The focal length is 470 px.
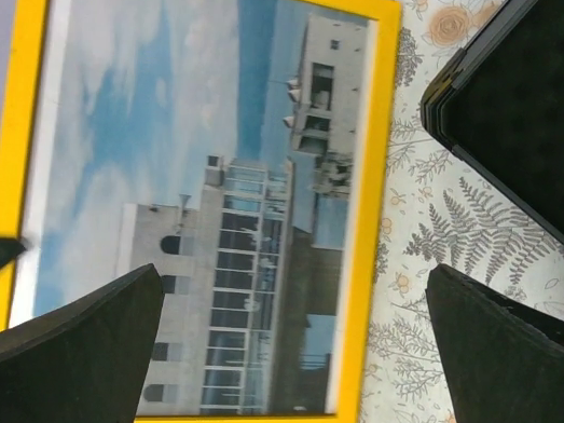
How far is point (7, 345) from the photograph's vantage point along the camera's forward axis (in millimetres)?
85

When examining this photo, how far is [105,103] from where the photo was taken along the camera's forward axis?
39.9 centimetres

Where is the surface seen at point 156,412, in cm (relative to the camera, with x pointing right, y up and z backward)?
(-11.0, -17.7, -40.9)

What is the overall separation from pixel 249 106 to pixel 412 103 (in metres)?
0.163

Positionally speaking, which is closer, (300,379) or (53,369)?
(53,369)

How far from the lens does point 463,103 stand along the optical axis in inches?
10.20

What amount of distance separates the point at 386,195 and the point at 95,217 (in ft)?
0.898

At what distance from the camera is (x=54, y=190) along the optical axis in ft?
1.272

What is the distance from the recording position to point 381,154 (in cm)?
46.3

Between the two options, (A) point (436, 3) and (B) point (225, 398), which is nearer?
(B) point (225, 398)

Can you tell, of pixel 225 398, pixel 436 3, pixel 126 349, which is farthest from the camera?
pixel 436 3

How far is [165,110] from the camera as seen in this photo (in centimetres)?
41.2

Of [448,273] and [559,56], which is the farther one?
[559,56]

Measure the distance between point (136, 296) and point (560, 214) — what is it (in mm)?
258

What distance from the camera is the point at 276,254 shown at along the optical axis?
17.27 inches

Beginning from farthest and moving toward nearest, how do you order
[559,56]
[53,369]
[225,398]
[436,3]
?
[436,3] > [225,398] > [559,56] > [53,369]

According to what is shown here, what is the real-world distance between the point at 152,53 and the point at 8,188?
6.39 inches

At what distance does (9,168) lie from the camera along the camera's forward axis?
374 mm

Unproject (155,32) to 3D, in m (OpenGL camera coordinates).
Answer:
(-0.110, 0.155, -0.410)

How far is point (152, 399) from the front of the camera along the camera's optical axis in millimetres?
409

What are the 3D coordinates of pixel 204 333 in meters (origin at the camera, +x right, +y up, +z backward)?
(-0.070, -0.111, -0.421)

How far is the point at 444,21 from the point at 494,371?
16.95 inches
